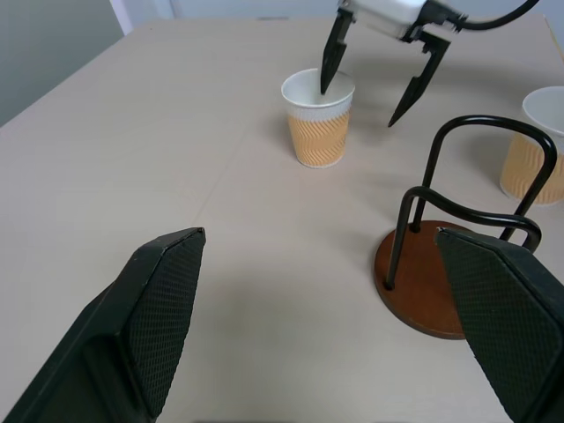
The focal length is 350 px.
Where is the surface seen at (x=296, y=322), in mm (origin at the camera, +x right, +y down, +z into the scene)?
(11, 86, 271)

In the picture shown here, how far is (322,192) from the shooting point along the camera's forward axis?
0.362 metres

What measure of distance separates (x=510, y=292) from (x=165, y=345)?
2.86 inches

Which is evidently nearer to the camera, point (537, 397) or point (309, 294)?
point (537, 397)

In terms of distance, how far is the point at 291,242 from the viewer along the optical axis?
323 millimetres

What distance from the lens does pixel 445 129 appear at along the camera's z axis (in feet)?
0.759

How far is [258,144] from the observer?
427 mm

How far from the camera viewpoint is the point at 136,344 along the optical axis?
62 mm

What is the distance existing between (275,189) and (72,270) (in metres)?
0.214

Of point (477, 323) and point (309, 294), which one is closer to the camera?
point (477, 323)

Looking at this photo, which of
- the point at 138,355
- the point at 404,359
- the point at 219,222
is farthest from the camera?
the point at 219,222

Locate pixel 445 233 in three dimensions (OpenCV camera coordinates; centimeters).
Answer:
(4.7, 0.6, 9.9)

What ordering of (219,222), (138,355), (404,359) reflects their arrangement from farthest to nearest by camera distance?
(219,222) > (404,359) > (138,355)

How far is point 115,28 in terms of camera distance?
0.891 meters

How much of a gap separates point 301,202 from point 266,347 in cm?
15.2

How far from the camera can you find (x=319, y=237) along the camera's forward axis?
1.061ft

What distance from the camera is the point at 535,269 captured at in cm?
7.0

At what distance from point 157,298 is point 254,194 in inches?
11.96

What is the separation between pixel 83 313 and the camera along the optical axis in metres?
0.063

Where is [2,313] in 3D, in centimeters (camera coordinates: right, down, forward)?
(-25.1, 9.1, 30.6)

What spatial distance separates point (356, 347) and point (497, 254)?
19.9 centimetres

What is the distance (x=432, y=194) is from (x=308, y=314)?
5.48 inches

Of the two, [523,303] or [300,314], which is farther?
[300,314]
